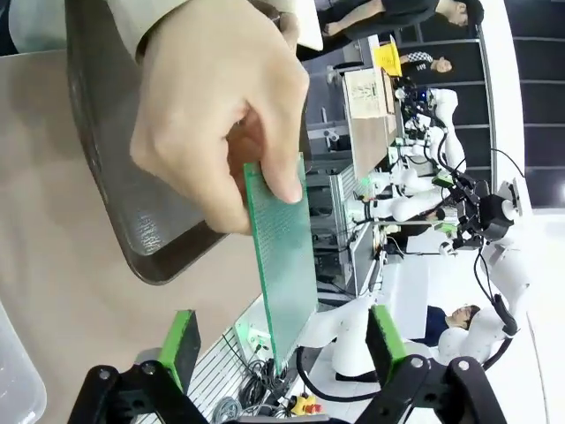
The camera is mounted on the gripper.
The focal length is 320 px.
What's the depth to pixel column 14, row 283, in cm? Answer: 28.7 cm.
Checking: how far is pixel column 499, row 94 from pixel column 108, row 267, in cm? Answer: 577.1 cm.
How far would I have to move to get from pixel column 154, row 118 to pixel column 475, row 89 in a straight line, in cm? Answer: 571.8 cm.
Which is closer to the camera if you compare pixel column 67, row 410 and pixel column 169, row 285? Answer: Pixel column 67, row 410.
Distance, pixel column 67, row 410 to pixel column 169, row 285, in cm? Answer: 28.7 cm.
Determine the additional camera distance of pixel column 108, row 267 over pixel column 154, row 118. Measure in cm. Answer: 29.1 cm.
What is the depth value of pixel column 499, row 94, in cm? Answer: 417.2 cm.
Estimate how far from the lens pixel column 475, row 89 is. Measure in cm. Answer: 435.0 cm.
